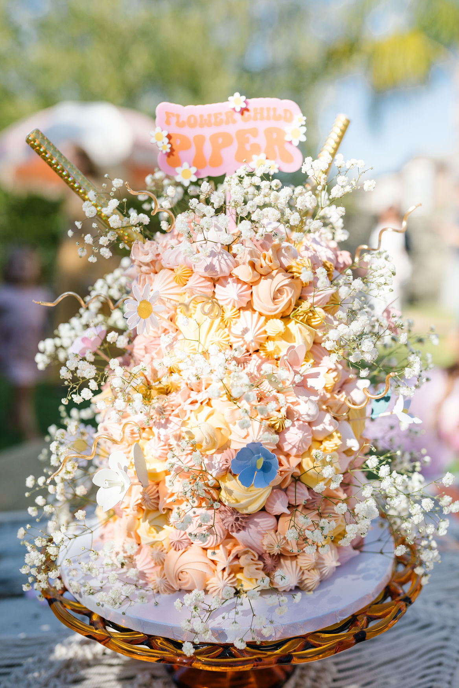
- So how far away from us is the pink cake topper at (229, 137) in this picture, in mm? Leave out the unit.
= 531
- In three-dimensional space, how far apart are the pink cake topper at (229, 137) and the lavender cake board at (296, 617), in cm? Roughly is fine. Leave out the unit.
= 37
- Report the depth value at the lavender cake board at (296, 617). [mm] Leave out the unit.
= 441
